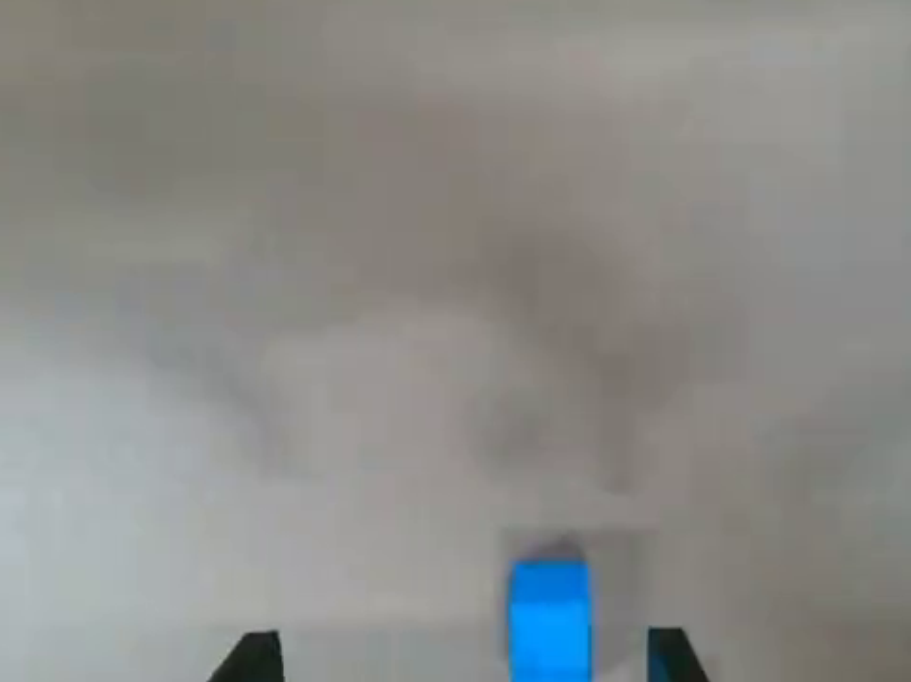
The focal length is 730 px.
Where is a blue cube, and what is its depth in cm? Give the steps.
Location: (552, 647)
Edge pixels: (509, 647), (592, 647)
Size in pixels = 592 - 509 = 83 px
Real size ≈ 1.9 cm
Distance from the camera = focal length × real size / size in pixels = 730 × 1.9 / 83 = 16.7 cm
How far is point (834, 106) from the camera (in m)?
0.156
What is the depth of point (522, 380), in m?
0.177
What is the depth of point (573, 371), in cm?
17.5
